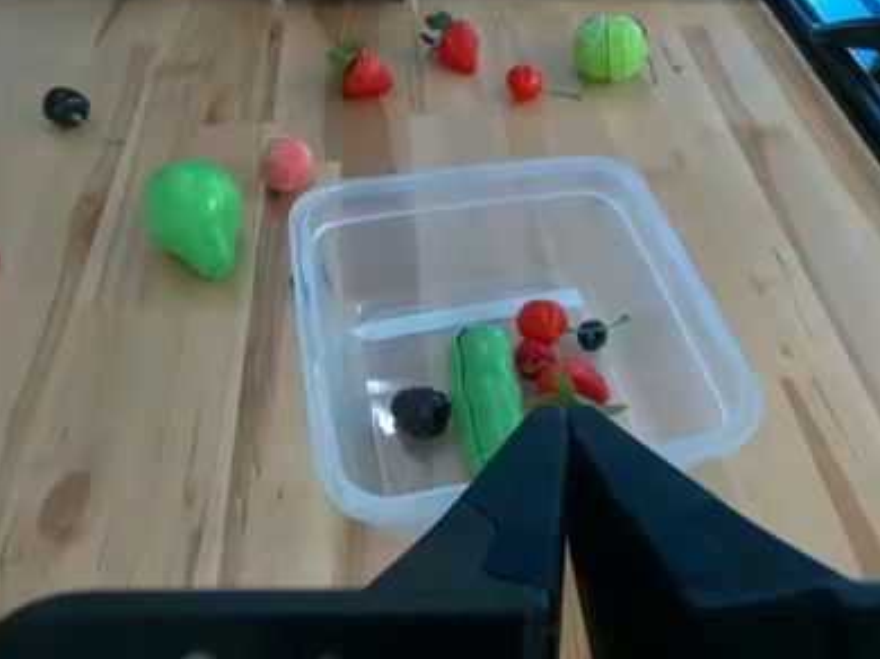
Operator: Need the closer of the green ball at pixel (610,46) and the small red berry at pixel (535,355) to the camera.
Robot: small red berry
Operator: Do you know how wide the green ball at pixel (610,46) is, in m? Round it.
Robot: 0.05
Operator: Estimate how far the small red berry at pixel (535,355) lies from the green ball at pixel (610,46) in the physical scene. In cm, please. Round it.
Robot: 27
